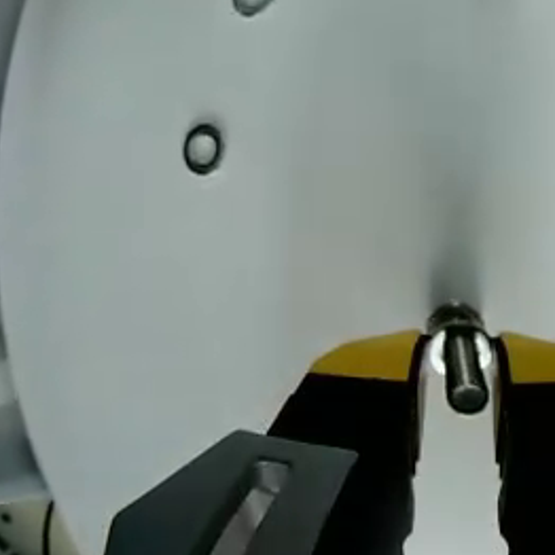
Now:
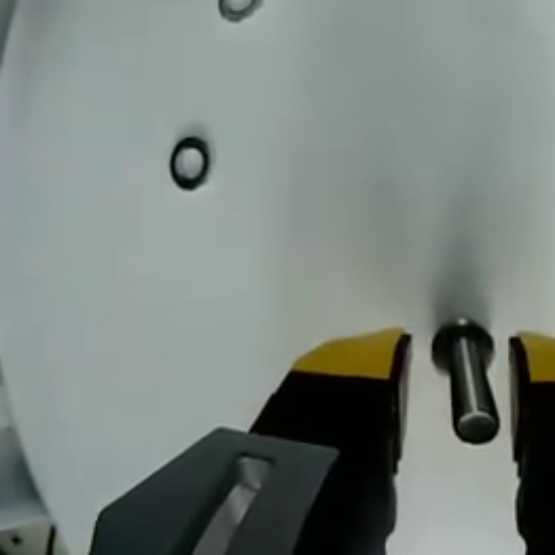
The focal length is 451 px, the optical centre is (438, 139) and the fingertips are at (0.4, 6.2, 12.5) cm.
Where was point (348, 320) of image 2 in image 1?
[355, 316]
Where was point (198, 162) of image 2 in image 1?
[210, 148]
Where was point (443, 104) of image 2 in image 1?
[443, 104]
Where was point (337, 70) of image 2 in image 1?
[344, 67]
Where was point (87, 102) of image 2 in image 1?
[102, 89]
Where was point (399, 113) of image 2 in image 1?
[401, 110]
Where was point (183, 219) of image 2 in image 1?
[194, 206]
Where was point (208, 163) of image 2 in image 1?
[220, 150]
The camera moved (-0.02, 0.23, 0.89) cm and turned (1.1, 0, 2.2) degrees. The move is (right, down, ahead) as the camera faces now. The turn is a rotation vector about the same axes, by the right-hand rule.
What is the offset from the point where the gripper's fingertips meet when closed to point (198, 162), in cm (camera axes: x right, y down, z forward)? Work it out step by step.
In image 1: (210, 148)
Lens distortion: too large to triangulate
Estimated depth ≈ 14.3 cm
Right of the camera ≈ -8.5 cm
Down from the camera ≈ 0.8 cm
Offset = (right, down, depth) - fingertips = (-8.5, 0.8, 14.3) - (0.4, 6.2, 12.5) = (-8.9, -5.4, 1.8) cm
If I closed now, would that point be between the fingertips? no
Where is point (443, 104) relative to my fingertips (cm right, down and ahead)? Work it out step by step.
In image 1: (443, 104)
Lens distortion: too large to triangulate
Estimated depth ≈ 14.5 cm
Right of the camera = (x - centre x) × depth / focal length = (443 - 438) × 14.5 / 451 = 0.2 cm
Down from the camera = (y - centre y) × depth / focal length = (104 - 139) × 14.5 / 451 = -1.1 cm
Offset = (right, down, depth) - fingertips = (0.2, -1.1, 14.5) - (0.4, 6.2, 12.5) = (-0.2, -7.3, 2.0) cm
If I closed now, would that point be between the fingertips? no
